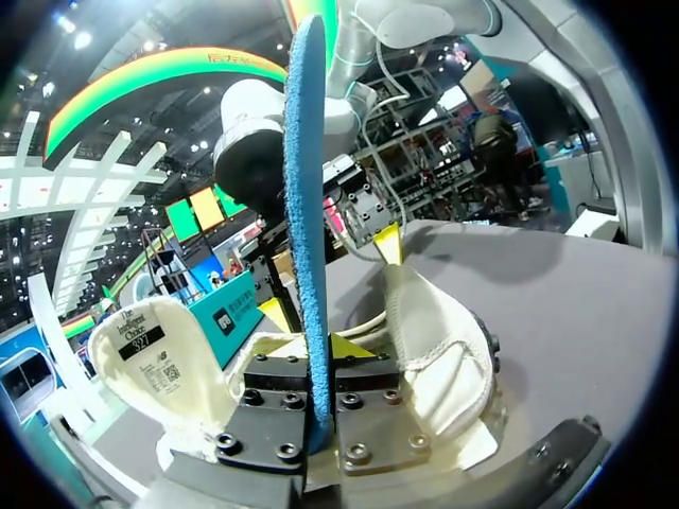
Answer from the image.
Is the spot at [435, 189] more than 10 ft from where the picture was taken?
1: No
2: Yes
1
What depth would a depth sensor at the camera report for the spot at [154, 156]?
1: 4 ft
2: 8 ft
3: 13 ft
3
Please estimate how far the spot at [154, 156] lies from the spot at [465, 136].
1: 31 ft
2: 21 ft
2
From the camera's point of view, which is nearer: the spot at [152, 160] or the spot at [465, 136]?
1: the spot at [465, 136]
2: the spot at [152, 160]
1
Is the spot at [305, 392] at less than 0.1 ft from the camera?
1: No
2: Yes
1
